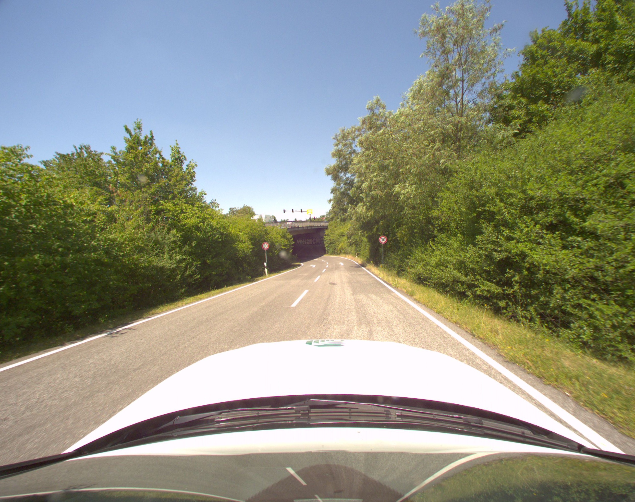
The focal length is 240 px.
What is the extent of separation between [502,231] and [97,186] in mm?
14530

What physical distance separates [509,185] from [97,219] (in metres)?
11.2

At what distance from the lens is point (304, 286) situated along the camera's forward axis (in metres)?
10.8

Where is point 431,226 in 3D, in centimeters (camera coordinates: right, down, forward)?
(426, -90, 923)

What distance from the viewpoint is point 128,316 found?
21.5 ft

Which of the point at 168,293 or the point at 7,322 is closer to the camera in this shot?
the point at 7,322

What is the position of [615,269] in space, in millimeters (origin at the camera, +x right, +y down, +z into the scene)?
(4070, 272, 3298)

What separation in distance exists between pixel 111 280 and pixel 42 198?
235 cm

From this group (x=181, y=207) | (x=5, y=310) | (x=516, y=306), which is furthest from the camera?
(x=181, y=207)

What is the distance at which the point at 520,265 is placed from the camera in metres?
4.59

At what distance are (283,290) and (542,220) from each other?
8225mm

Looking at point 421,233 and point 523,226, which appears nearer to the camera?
point 523,226

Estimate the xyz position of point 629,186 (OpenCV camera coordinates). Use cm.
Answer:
(430, -87, 332)

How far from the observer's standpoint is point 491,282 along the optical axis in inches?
219

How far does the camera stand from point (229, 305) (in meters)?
7.29

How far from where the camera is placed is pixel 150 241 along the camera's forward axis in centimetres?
981

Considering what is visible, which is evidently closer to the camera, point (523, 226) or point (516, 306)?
point (523, 226)

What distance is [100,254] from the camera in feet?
19.8

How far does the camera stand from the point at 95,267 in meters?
5.86

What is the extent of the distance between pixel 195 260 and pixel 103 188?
4.80m

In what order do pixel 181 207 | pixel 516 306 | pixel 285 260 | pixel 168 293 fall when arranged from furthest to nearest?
pixel 285 260 > pixel 181 207 > pixel 168 293 > pixel 516 306

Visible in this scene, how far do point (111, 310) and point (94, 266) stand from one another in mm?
2256

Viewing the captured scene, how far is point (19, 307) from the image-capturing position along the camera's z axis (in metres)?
5.48
